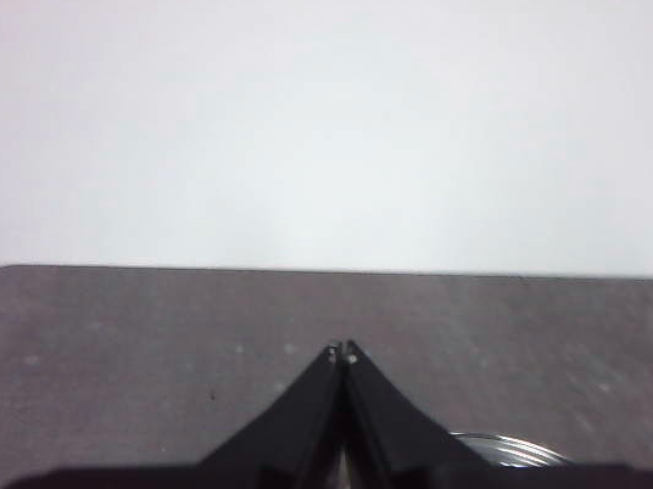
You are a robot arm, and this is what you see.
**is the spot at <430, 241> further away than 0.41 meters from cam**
Yes

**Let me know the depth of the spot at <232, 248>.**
I'd say 0.858 meters.

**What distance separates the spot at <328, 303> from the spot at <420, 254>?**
roughly 0.205 meters

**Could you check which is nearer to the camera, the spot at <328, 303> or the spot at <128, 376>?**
The spot at <128, 376> is closest.

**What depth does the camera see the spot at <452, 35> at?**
Maybe 0.749 meters.

